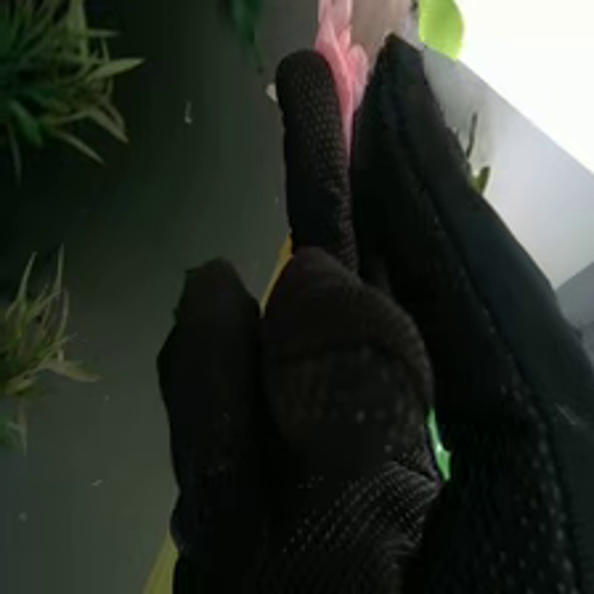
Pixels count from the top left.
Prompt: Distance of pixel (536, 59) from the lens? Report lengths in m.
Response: about 2.47 meters

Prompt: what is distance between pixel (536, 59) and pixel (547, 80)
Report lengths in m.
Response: about 0.15 meters

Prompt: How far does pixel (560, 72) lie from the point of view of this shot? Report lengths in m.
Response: about 2.46 meters

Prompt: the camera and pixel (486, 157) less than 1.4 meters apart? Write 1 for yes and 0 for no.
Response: 0

